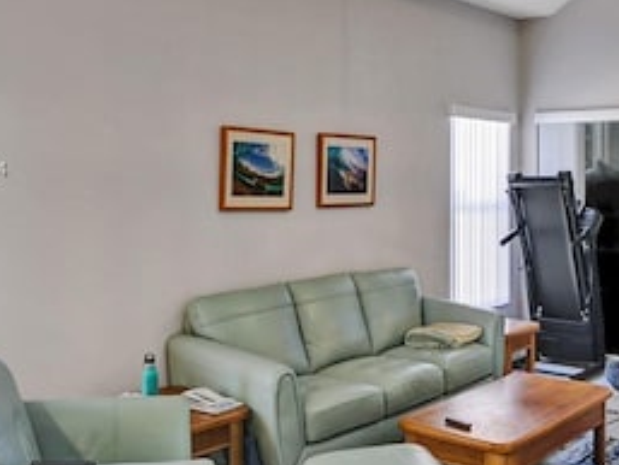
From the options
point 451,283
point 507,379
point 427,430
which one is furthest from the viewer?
point 451,283

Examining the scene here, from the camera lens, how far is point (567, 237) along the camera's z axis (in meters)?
5.08

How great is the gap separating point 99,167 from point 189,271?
2.44 feet

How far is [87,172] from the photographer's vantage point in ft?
12.5

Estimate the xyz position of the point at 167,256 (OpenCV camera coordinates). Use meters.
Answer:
(-0.70, 0.11, 4.13)

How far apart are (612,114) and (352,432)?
3.57m

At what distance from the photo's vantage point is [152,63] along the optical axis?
13.1 feet

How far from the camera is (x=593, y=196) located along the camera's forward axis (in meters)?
6.03

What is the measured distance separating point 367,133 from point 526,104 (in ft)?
6.83

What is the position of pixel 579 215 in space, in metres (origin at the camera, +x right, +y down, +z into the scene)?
(2.06, -0.12, 5.27)

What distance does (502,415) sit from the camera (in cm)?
346

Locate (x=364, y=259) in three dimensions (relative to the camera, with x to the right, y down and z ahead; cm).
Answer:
(43, 18, 519)

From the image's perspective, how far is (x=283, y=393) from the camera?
137 inches

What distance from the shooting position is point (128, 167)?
3.96 m

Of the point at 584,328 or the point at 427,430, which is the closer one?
the point at 427,430

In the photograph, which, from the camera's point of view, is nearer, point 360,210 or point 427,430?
point 427,430

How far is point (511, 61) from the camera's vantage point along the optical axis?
632cm

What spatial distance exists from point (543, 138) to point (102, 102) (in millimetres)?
4005

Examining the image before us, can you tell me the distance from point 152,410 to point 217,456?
33.2 inches

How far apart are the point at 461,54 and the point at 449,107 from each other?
479mm

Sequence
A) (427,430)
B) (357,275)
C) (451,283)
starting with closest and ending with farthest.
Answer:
1. (427,430)
2. (357,275)
3. (451,283)

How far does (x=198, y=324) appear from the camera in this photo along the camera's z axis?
4110 millimetres

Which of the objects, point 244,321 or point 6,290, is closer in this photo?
point 6,290
